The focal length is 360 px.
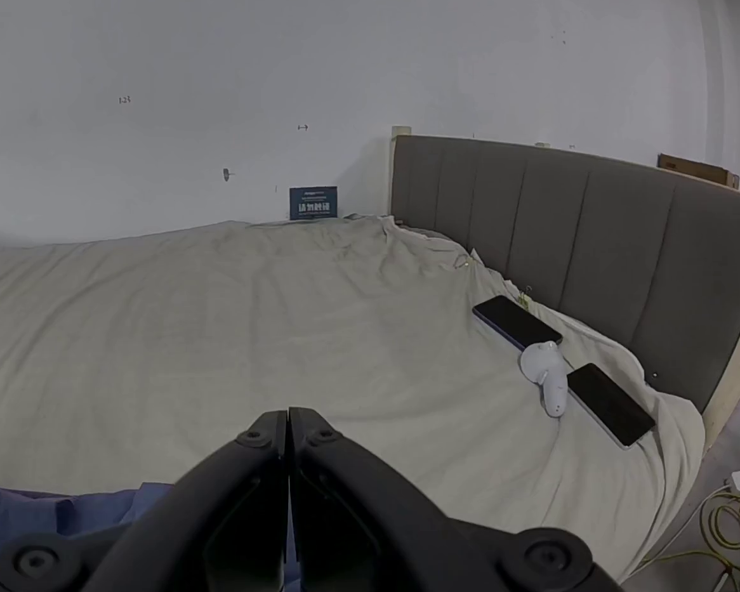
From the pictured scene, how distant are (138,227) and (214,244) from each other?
39.1cm

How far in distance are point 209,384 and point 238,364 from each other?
0.188 ft

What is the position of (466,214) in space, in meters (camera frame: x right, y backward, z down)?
(0.240, -0.857, -0.192)

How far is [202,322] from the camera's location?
0.56 m

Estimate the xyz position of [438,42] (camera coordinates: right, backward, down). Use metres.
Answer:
(0.315, -1.176, -0.967)

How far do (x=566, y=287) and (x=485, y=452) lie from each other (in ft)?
1.17

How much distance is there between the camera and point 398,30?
1.10m

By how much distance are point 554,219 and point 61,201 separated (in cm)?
141.6

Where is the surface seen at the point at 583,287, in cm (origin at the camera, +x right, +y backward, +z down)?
(36.8, -56.0, -0.5)

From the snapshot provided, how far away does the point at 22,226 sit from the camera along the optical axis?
2.764 feet

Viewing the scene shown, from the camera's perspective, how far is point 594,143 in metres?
1.73

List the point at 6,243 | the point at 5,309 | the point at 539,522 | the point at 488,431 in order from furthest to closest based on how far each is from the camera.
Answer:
the point at 6,243 → the point at 5,309 → the point at 488,431 → the point at 539,522

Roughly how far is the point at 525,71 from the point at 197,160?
1482mm

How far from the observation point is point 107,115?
2.763ft

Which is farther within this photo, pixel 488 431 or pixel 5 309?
pixel 5 309

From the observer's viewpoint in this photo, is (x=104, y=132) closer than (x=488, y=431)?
No

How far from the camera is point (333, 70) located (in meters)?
1.08

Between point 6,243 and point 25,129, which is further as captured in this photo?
point 6,243

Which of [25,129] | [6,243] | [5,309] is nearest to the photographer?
[5,309]

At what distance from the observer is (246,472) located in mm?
71

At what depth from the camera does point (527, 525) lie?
29.4 cm

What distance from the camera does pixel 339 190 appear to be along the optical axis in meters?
1.27

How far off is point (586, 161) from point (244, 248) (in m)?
0.81
